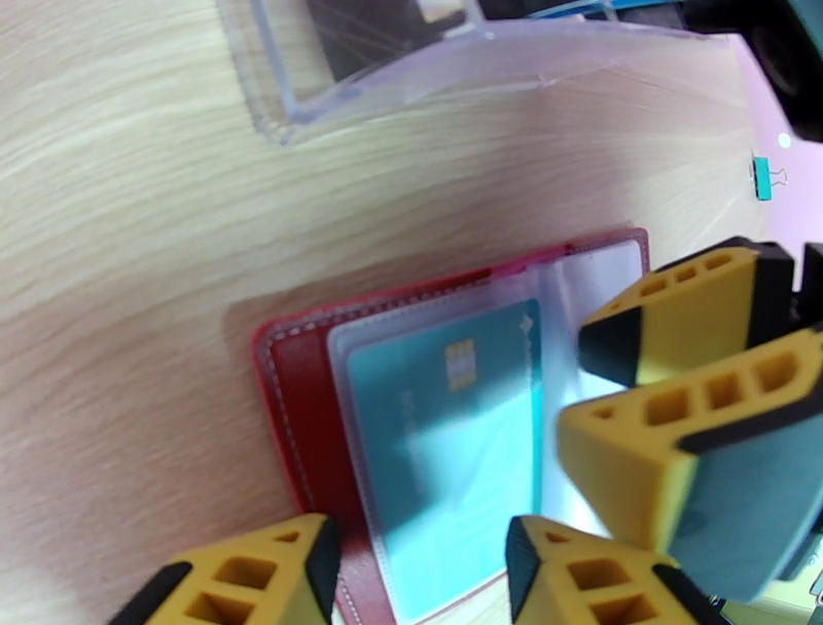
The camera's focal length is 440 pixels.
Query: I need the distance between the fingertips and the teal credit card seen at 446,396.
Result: approximately 3.3 centimeters
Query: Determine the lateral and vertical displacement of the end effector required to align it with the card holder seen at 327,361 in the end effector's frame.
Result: left: 2.0 centimeters, up: 3.7 centimeters
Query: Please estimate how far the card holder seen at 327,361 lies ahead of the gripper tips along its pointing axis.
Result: approximately 1.5 centimeters
